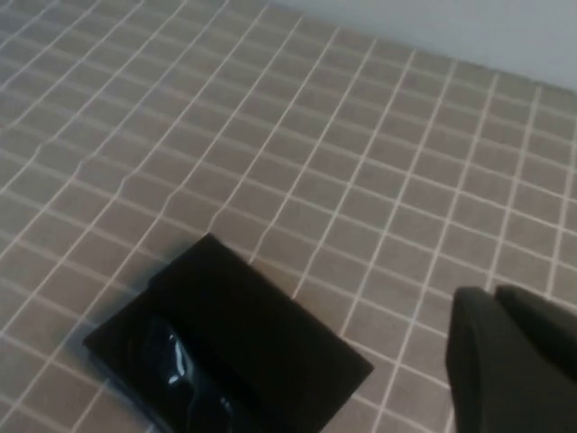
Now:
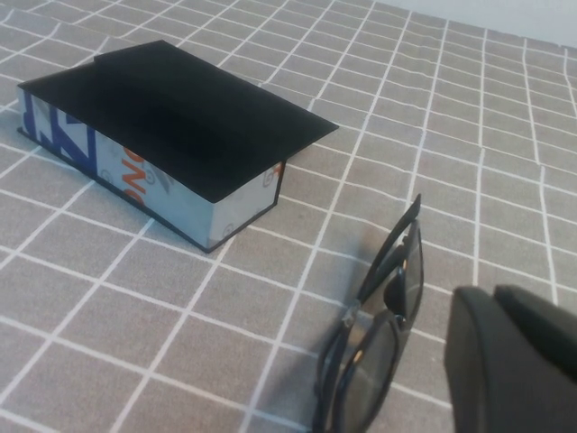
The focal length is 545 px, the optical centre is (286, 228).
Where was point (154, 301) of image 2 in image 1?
out of view
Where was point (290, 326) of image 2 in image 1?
out of view
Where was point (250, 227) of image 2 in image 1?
out of view
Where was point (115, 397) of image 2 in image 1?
out of view
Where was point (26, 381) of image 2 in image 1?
out of view
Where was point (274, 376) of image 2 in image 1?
out of view
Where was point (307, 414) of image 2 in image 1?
out of view
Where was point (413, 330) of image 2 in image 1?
out of view
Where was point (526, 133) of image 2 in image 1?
out of view
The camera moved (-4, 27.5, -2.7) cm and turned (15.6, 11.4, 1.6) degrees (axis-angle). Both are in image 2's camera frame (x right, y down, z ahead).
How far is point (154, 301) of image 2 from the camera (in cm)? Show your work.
In image 1: out of view, so can't triangulate
Estimated depth ~ 30.1 cm
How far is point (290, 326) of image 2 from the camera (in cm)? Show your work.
In image 1: out of view, so can't triangulate
Estimated depth ~ 30.3 cm
